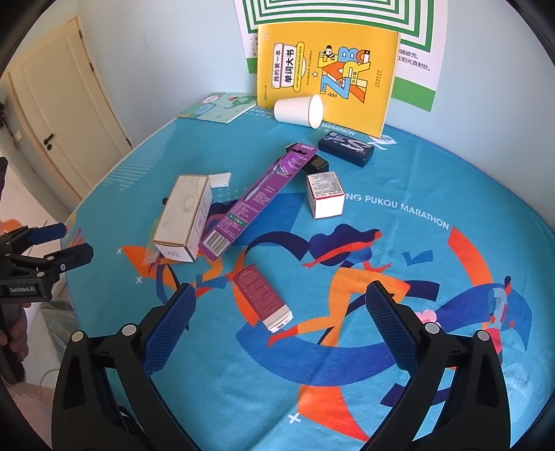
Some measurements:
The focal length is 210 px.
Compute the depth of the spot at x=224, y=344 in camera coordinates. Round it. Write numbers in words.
twenty centimetres
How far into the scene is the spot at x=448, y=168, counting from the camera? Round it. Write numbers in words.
thirty-one centimetres
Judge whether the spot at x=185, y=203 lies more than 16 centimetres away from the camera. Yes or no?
yes
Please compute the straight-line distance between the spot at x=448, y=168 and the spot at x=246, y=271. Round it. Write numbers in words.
forty-one centimetres
